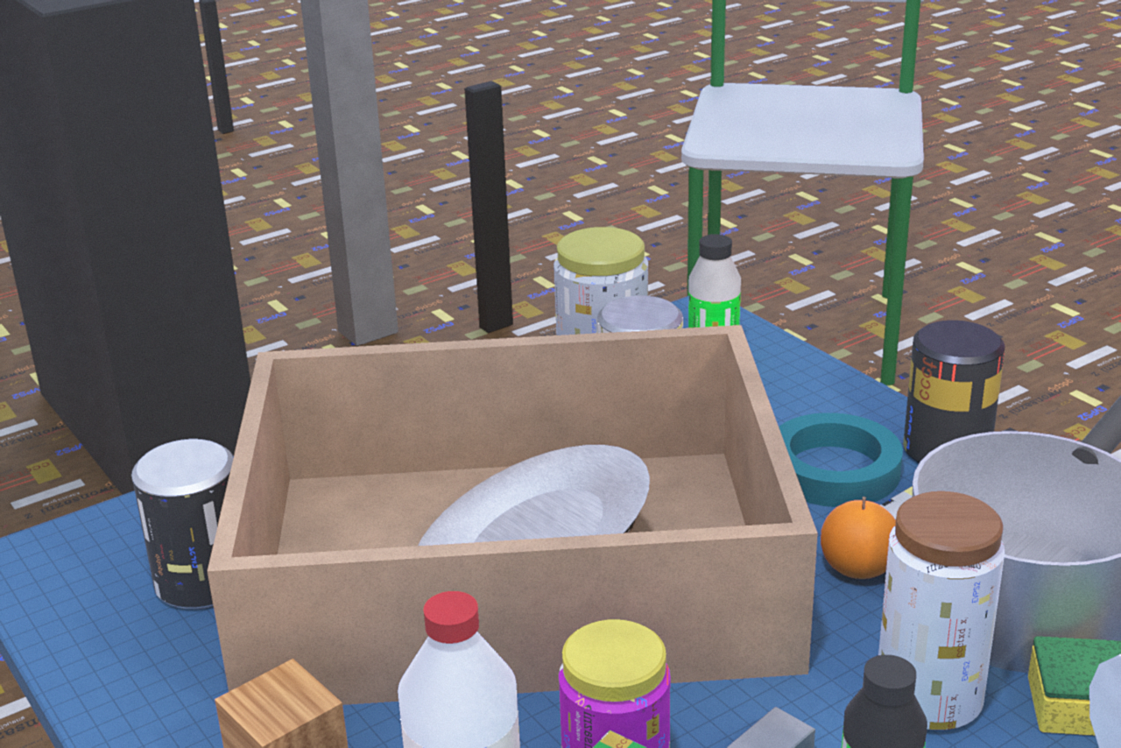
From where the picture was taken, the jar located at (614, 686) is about 90.4 cm away.
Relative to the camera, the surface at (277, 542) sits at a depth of 119.8 cm.
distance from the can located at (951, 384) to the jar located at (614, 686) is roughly 47.0 cm
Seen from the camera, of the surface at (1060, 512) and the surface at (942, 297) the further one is the surface at (942, 297).
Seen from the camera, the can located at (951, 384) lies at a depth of 123.2 cm.
